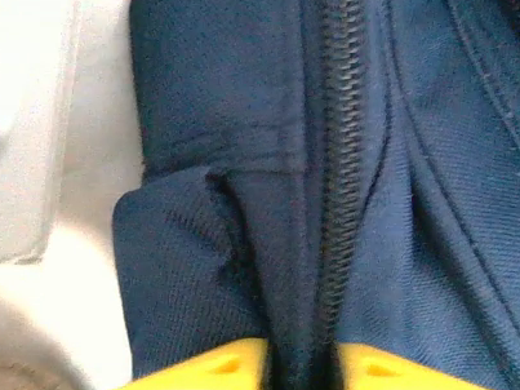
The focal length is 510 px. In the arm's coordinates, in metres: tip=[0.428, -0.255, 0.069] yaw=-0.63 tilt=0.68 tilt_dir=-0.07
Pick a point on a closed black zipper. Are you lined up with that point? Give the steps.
Closed black zipper: at (334, 125)
Spot straight below the gripper: (304, 366)
Error right in the picture ≈ 0.006 m
Error up in the picture ≈ 0.044 m
Picture right, in the arm's axes = (cos(yaw), sin(yaw)) = (cos(-0.63), sin(-0.63)) = (0.808, -0.589)
Picture up, in the arm's axes = (-sin(yaw), cos(yaw)) = (0.589, 0.808)
Move = error right × picture right + error up × picture up = 0.006 × (0.808, -0.589) + 0.044 × (0.589, 0.808) = (0.031, 0.032) m
Target = tip + move = (0.428, -0.255) + (0.031, 0.032) = (0.459, -0.223) m
Length of the move = √(0.031² + 0.032²) = 0.045 m
Lined up (within 0.02 m)? 0.045 ≥ 0.02, so no
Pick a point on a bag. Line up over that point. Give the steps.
Bag: at (476, 203)
Spot straight below the gripper: (304, 366)
Error right in the picture ≈ 0.065 m
Error up in the picture ≈ 0.023 m
Picture right, in the arm's axes = (cos(yaw), sin(yaw)) = (cos(-0.63), sin(-0.63)) = (0.808, -0.589)
Picture up, in the arm's axes = (-sin(yaw), cos(yaw)) = (0.589, 0.808)
Move = error right × picture right + error up × picture up = 0.065 × (0.808, -0.589) + 0.023 × (0.589, 0.808) = (0.066, -0.020) m
Target = tip + move = (0.428, -0.255) + (0.066, -0.020) = (0.494, -0.275) m
Length of the move = √(0.066² + (-0.020)²) = 0.069 m
Lined up before the move (within 0.02 m)? 0.069 ≥ 0.02, so no
